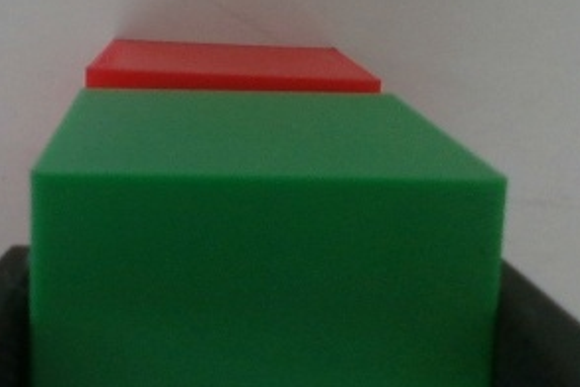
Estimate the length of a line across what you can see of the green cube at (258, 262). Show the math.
Physical span ≈ 5.5 cm
Edge pixels: (32, 262), (500, 262)
Span in the image = 500 - 32 = 468 px
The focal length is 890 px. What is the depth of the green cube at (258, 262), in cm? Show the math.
Depth = focal length · physical span / span in the image = 890 · 5.5 / 468 = 10.5 cm
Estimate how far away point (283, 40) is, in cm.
19.7
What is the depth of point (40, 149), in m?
0.198
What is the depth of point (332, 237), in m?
0.107
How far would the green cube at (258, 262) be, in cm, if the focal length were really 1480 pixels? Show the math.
Depth = focal length · physical span / span in the image = 1480 · 5.5 / 468 = 17.4 cm
